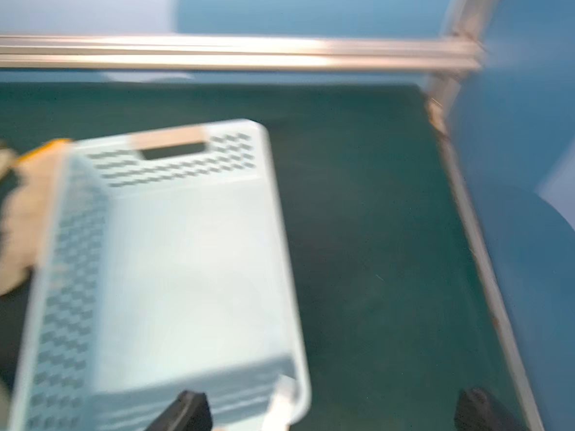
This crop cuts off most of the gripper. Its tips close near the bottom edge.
To be in line with the light blue perforated basket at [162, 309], the fingertips should slide 18.3 cm to the left.
Measured along the approach axis, the fingertips are short of the light blue perforated basket by 21.9 cm.
